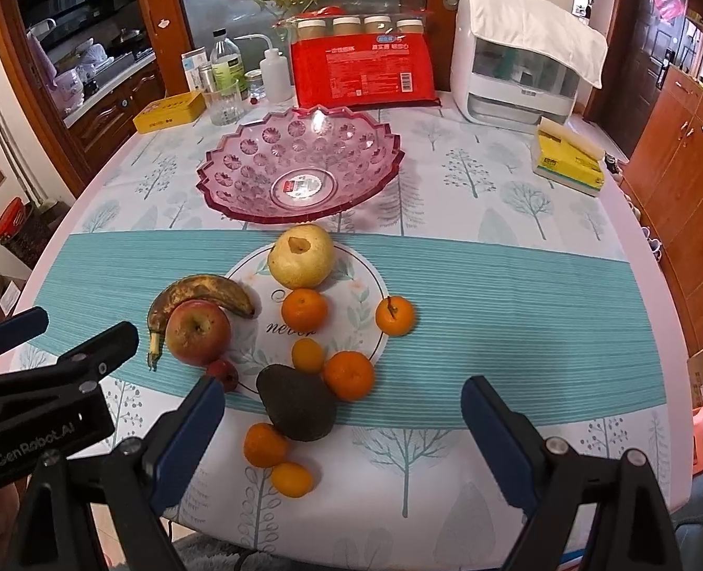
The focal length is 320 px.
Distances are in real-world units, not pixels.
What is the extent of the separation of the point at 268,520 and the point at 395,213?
387 mm

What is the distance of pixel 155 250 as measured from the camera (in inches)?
15.62

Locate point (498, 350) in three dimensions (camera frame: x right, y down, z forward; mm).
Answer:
(156, 68, 308)

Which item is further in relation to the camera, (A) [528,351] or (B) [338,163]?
(B) [338,163]

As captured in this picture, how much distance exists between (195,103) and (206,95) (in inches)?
4.76

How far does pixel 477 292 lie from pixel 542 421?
6.42 inches

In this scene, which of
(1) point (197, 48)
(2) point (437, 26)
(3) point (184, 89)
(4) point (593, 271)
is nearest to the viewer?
(4) point (593, 271)

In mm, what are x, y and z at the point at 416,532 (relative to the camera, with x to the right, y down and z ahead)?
(59, 216, 215)

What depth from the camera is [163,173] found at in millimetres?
501

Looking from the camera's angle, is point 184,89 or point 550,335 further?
point 184,89

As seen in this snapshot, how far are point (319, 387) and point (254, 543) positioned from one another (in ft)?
0.547

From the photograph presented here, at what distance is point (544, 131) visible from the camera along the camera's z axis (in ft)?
1.460

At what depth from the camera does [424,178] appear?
18.03 inches

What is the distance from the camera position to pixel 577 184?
0.444 m

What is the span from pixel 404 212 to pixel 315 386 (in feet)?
0.870

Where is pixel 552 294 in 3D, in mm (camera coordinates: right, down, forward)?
(251, 10, 342)

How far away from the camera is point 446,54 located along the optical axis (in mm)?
570

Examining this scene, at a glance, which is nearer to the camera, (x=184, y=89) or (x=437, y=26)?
(x=437, y=26)

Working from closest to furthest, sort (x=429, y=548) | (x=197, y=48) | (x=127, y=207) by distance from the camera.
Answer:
(x=429, y=548) < (x=127, y=207) < (x=197, y=48)

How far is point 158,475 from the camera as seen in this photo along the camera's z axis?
63mm

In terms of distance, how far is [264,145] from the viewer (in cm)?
46.2

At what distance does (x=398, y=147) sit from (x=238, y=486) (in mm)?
430

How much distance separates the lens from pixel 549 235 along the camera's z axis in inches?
15.48
